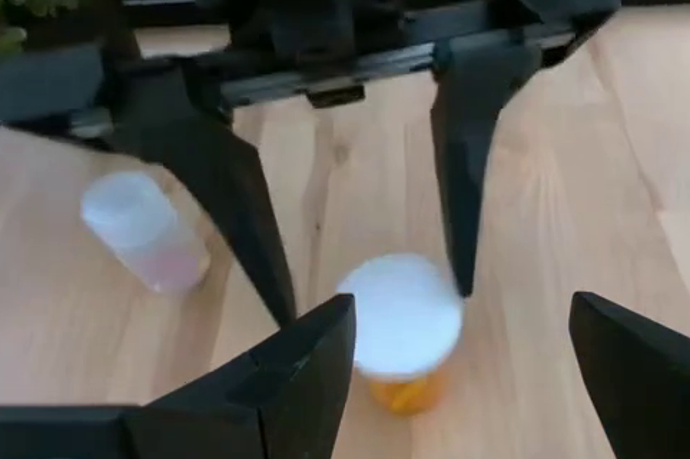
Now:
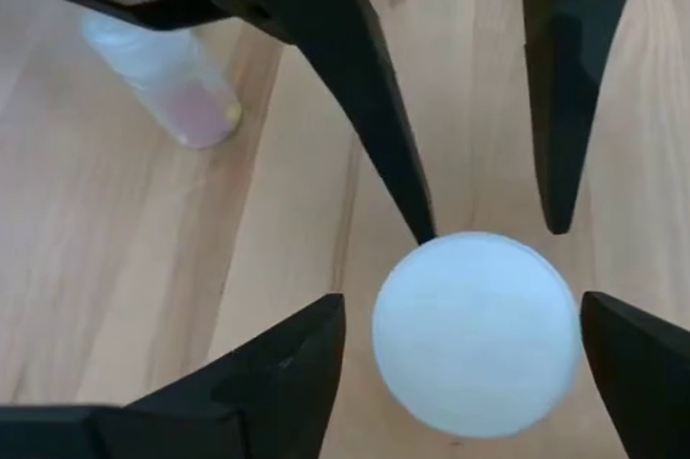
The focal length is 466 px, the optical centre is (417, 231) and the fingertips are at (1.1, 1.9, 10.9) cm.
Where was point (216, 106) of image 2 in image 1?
[190, 258]
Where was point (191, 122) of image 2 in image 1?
[164, 274]
